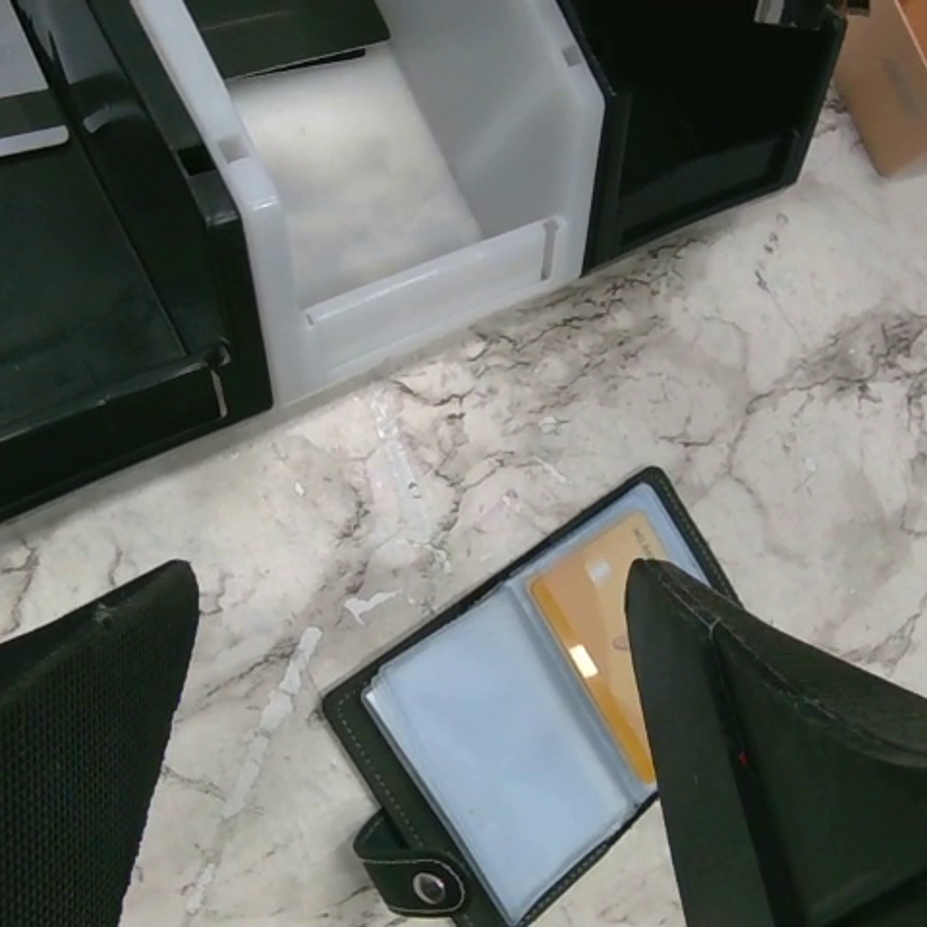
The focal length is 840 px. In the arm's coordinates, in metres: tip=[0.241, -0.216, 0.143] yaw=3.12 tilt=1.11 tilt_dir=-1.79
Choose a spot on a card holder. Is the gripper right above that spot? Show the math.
Card holder: pixel (406, 694)
Where the gripper would land: (273, 608)
Gap right in the picture ≈ 0.043 m
Gap up in the picture ≈ -0.027 m
Picture right, in the arm's axes = (cos(yaw), sin(yaw)) = (cos(3.12), sin(3.12)) = (-1.000, 0.022)
Picture up, in the arm's axes = (-sin(yaw), cos(yaw)) = (-0.022, -1.000)
Move = gap right × picture right + gap up × picture up = 0.043 × (-1.000, 0.022) + (-0.027) × (-0.022, -1.000) = (-0.042, 0.028) m
Target = tip + move = (0.241, -0.216) + (-0.042, 0.028) = (0.199, -0.188) m
Distance to move = √((-0.042)² + 0.028²) = 0.050 m
Lined up (within 0.02 m)? 0.050 ≥ 0.02, so no
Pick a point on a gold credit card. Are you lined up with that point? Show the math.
Gold credit card: pixel (578, 589)
Where the gripper would land: (273, 608)
Gap right in the picture ≈ 0.108 m
Gap up in the picture ≈ 0.007 m
Picture right, in the arm's axes = (cos(yaw), sin(yaw)) = (cos(3.12), sin(3.12)) = (-1.000, 0.022)
Picture up, in the arm's axes = (-sin(yaw), cos(yaw)) = (-0.022, -1.000)
Move = gap right × picture right + gap up × picture up = 0.108 × (-1.000, 0.022) + 0.007 × (-0.022, -1.000) = (-0.108, -0.005) m
Target = tip + move = (0.241, -0.216) + (-0.108, -0.005) = (0.133, -0.221) m
Distance to move = √((-0.108)² + (-0.005)²) = 0.108 m
Lined up (within 0.02 m)? 0.108 ≥ 0.02, so no
